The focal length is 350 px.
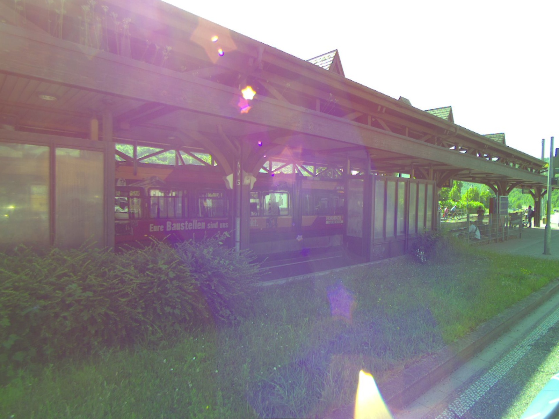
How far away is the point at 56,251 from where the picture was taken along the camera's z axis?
3.65m

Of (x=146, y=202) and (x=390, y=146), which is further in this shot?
(x=146, y=202)

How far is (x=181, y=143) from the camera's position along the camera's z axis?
8.16 m

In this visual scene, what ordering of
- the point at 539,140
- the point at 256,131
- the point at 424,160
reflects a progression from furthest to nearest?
the point at 539,140 > the point at 424,160 > the point at 256,131

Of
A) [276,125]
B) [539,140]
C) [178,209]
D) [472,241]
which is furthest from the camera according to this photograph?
[539,140]

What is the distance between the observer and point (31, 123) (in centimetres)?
627

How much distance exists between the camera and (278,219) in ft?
61.5

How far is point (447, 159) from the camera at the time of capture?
10.5 m

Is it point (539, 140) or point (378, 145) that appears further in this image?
point (539, 140)

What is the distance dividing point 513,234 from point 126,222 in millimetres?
17390

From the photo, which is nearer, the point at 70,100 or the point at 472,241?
the point at 70,100

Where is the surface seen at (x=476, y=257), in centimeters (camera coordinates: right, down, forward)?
(525, 123, 920)

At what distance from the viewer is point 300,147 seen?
9.33 meters

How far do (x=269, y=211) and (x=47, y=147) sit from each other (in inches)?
565

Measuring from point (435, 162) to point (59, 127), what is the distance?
1075cm

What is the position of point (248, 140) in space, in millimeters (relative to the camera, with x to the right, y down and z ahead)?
(-681, -1450, 7610)

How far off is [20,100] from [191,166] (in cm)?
1091

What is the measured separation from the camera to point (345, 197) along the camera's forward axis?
30.6 ft

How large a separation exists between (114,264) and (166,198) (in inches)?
267

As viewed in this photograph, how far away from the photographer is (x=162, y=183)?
568 inches

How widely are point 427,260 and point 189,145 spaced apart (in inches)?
252

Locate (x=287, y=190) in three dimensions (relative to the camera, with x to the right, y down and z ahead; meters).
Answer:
(0.44, -1.01, 19.09)

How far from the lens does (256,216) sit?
17709 millimetres
